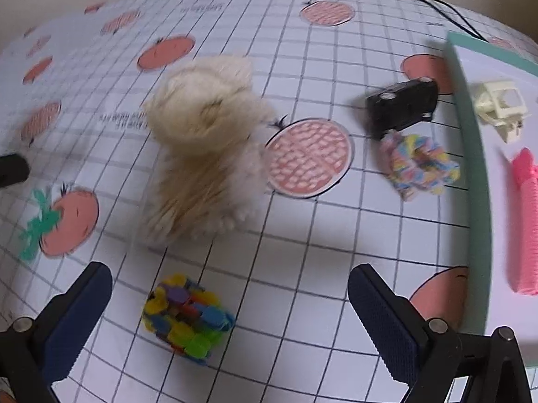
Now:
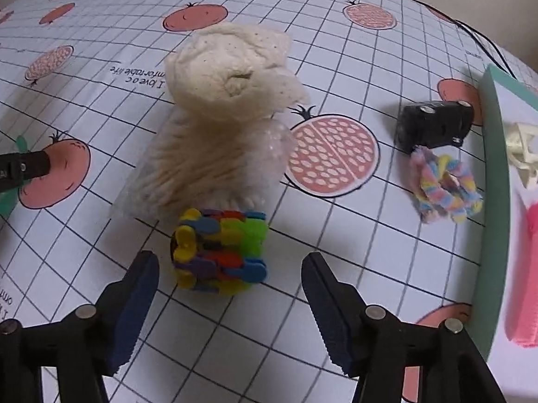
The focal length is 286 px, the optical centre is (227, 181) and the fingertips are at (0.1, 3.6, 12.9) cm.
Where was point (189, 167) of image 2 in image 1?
[183, 197]
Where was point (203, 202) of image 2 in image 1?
[201, 224]
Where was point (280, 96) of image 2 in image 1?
[246, 120]
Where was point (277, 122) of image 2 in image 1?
[253, 140]
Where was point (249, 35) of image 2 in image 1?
[212, 68]
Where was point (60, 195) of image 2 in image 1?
[78, 241]
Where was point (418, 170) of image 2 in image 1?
[389, 155]
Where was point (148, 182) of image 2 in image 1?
[151, 216]
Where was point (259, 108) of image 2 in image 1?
[230, 135]
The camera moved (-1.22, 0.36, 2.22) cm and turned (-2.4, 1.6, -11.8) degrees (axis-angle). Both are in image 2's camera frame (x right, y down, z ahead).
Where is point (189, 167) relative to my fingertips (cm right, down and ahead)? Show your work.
Match in image 1: (183, 197)
Lens distortion: small
With the camera's turn undone = (183, 197) rotated by (2.4, -1.6, 11.8) degrees = (174, 175)
Shift in x = 174 - 189 = -15 px
Pixels from centre = 174 - 227 = -53 px
Depth = (focal length * move right - pixels from centre * move ahead) / shift = (286 * (-1.22) - (-53) * 2.22) / (-15) = (-348.92 - (-117.66)) / (-15) = -231.26 / (-15) = 15.4 cm
Right of the camera = (x - centre x) * depth / focal length = (189 - 227) * 15.4 / 286 = -2.0 cm
Down from the camera = (y - centre y) * depth / focal length = (167 - 181) * 15.4 / 286 = -0.8 cm
Offset = (right, down, depth) - fingertips = (-2.0, -0.8, 15.4) - (0.1, 3.6, 12.9) = (-2.1, -4.4, 2.5) cm
Is that point where the fingertips would close? no
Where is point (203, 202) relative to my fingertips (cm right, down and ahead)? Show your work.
Match in image 1: (201, 224)
Lens distortion: small
With the camera's turn undone = (201, 224) rotated by (2.4, -1.6, 11.8) degrees = (186, 205)
Shift in x = 186 - 203 = -17 px
Pixels from centre = 186 - 227 = -41 px
Depth = (focal length * move right - pixels from centre * move ahead) / shift = (286 * (-1.22) - (-41) * 2.22) / (-17) = (-348.92 - (-91.02)) / (-17) = -257.9 / (-17) = 15.2 cm
Right of the camera = (x - centre x) * depth / focal length = (203 - 227) * 15.2 / 286 = -1.3 cm
Down from the camera = (y - centre y) * depth / focal length = (202 - 181) * 15.2 / 286 = 1.1 cm
Offset = (right, down, depth) - fingertips = (-1.3, 1.1, 15.2) - (0.1, 3.6, 12.9) = (-1.4, -2.5, 2.3) cm
Is that point where the fingertips would close? no
